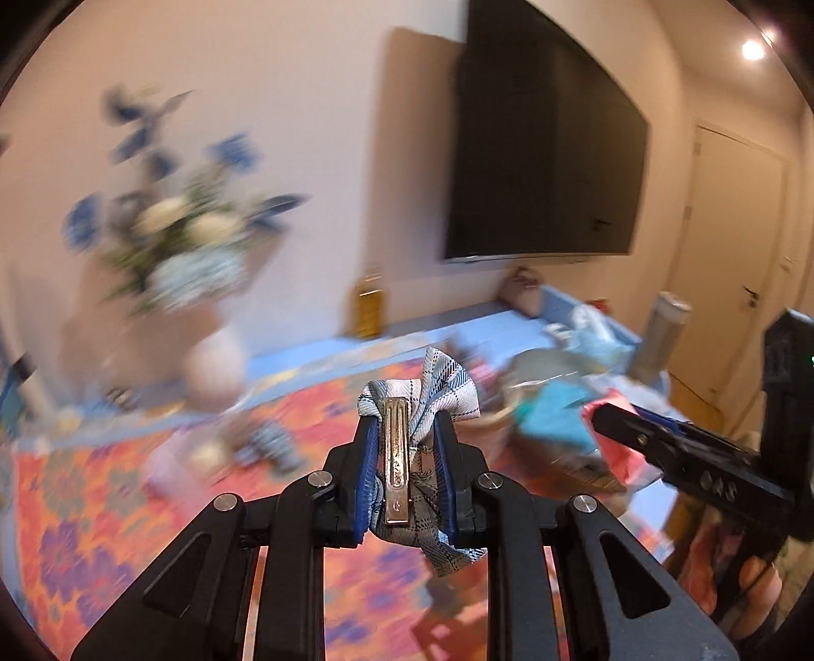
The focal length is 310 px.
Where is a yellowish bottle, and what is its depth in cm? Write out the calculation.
Pixel: (369, 324)
Edge pixels: (368, 338), (371, 270)
Apparent span = √((371 − 368)² + (338 − 270)²) = 68 px
Physical span ≈ 12.3 cm
Depth = focal length × physical span ÷ apparent span = 310 × 12.3 ÷ 68 = 56.1 cm
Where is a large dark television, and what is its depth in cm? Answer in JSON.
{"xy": [552, 141], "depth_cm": 48.7}
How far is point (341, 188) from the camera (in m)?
0.43
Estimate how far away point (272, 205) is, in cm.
38.3
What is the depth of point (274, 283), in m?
0.45
